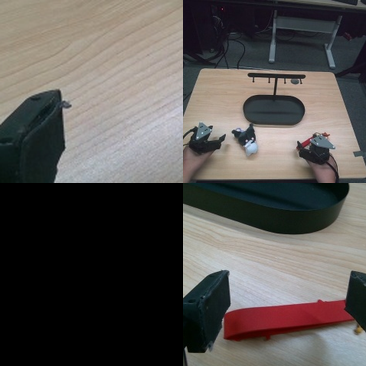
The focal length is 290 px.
Which one's further back, the spot at pixel (122,166) or the spot at pixel (0,33)?
the spot at pixel (0,33)
In terms of distance to the camera, which is greater: the spot at pixel (178,37) or the spot at pixel (55,7)?
the spot at pixel (55,7)
Need depth of the spot at pixel (169,49) from the camera. No need to be exact.
roughly 177 mm
In this picture, how far from the camera is the spot at pixel (96,70)? No need to be exact.
roughly 176 mm
How far off is the spot at pixel (40,76) from whoever took this picture? No need to be exact.
roughly 181 mm
Let me check the distance from the spot at pixel (0,33) to the spot at pixel (178,37). No need to be exact.
roughly 122 mm
